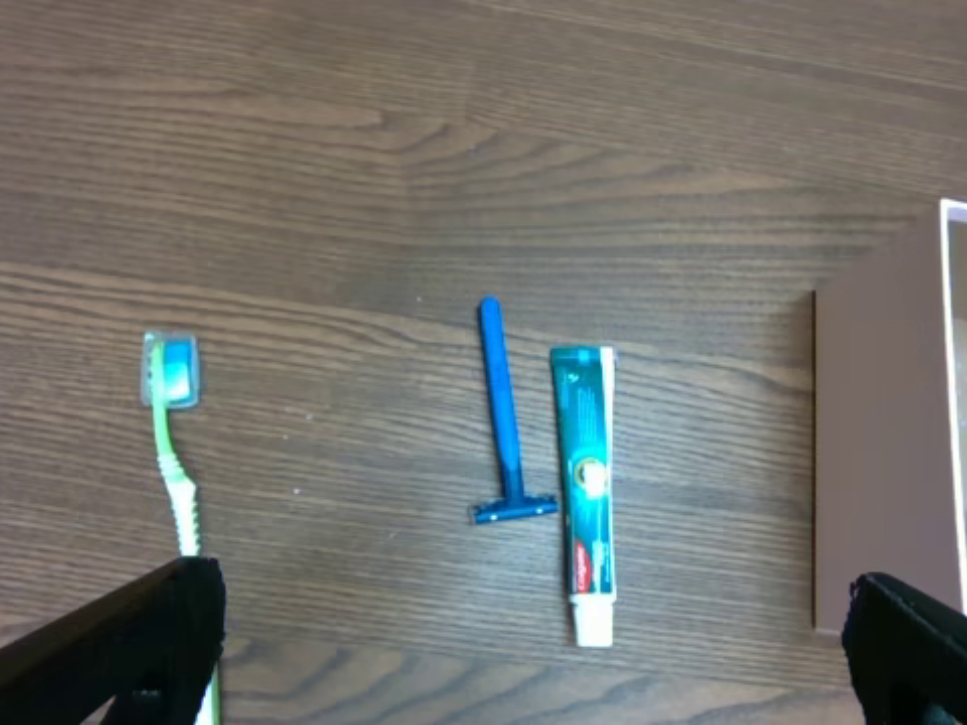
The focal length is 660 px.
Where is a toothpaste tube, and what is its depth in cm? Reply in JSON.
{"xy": [581, 363], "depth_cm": 33.5}
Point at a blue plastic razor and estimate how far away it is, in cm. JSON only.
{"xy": [514, 506], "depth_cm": 31.2}
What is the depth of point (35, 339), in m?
0.313
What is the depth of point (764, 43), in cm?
42.4
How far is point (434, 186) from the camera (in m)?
0.364
